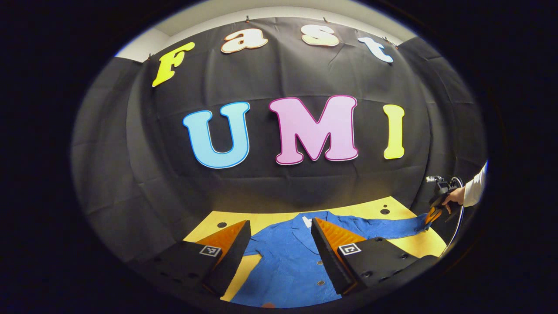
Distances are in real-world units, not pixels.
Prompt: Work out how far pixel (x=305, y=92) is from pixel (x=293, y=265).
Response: It's about 0.712 m.

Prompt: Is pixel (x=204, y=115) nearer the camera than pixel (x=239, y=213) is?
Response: yes

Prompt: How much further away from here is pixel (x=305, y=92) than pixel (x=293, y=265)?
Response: Approximately 0.153 m.

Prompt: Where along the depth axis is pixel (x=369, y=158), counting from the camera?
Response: It's 0.578 m away.

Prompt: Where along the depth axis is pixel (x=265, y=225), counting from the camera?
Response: It's roughly 0.600 m from the lens.

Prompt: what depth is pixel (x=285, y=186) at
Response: It's about 0.647 m away.

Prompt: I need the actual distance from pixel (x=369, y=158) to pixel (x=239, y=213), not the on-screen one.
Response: approx 0.758 m

